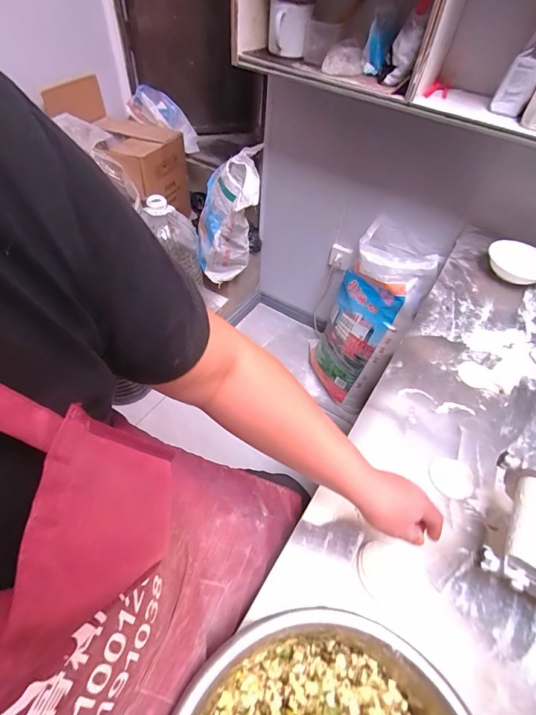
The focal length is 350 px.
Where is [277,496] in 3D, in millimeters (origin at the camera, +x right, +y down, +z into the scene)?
(16, 237, 602)

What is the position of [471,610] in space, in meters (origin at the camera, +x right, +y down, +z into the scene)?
(0.285, 0.354, 0.492)

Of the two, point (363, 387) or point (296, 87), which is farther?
point (363, 387)

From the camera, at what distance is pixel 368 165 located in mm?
1114

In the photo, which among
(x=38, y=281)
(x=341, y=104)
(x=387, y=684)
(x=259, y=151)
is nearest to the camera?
(x=38, y=281)

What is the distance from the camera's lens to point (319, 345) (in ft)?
5.68

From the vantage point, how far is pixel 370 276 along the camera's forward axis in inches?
46.34

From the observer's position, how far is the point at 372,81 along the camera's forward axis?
0.93m

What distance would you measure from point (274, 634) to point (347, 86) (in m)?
1.16

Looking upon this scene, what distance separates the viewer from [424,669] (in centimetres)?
36.2

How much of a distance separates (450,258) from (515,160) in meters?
0.26

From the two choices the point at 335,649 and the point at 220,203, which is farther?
the point at 220,203

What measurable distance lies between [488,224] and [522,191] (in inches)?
6.07

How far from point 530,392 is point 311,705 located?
2.255 feet

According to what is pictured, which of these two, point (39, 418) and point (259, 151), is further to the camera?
point (259, 151)

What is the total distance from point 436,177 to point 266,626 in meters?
1.15

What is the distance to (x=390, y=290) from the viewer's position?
1170 millimetres

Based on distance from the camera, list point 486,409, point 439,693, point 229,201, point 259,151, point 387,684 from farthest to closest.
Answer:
1. point 259,151
2. point 229,201
3. point 486,409
4. point 387,684
5. point 439,693

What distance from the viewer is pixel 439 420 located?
0.68m

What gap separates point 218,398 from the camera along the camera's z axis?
370mm

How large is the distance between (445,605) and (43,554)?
54.8 cm

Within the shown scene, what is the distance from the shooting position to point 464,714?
34.1cm

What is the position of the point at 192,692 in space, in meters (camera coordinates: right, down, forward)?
(-0.076, 0.337, 0.354)
